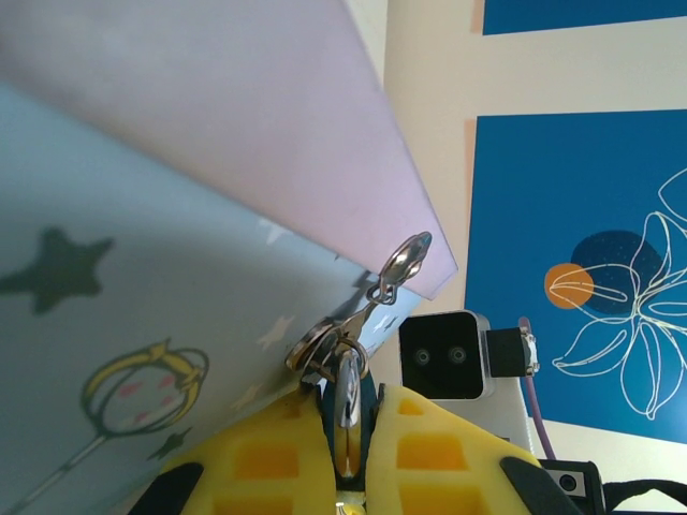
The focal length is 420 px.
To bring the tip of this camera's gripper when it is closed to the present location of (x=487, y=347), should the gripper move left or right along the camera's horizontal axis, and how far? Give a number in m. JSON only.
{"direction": "right", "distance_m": 0.068}

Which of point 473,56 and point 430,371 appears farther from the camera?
point 473,56

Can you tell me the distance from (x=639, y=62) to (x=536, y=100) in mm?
124

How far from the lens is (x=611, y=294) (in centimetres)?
54.8

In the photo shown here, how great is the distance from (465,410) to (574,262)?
44.8 centimetres

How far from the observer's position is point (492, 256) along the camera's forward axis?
596mm

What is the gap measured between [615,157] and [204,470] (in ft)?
2.057

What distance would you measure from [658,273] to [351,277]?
0.600 m

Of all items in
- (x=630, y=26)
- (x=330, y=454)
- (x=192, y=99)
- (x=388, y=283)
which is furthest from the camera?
(x=630, y=26)

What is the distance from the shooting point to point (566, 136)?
1.832 ft

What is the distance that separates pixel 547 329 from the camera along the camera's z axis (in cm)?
57.6

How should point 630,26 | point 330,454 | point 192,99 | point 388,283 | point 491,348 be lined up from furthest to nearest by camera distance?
point 630,26 > point 491,348 > point 388,283 > point 330,454 > point 192,99

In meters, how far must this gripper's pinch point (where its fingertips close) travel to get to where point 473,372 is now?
0.121

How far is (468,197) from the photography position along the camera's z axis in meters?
0.603

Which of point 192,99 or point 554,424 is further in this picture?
point 554,424

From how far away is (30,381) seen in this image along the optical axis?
0.042 meters

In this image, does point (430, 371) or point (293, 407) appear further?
point (430, 371)

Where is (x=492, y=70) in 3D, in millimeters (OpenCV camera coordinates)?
(206, -260, 585)

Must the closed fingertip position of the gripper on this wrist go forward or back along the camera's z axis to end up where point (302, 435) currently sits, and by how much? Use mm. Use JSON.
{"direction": "back", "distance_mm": 22}

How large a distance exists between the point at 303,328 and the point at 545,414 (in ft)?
2.023

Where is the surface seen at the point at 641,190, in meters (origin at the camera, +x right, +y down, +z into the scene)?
(0.379, -0.085, 0.532)

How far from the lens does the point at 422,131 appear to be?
61.8 cm

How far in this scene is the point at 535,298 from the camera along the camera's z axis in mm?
580

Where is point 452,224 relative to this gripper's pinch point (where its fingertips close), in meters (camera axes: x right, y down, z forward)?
(0.155, -0.081, 0.518)

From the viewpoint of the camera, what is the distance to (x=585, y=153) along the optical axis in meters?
0.552

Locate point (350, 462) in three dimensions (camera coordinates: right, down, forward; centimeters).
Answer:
(0.1, 3.4, 6.8)

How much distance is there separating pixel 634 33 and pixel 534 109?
0.470ft
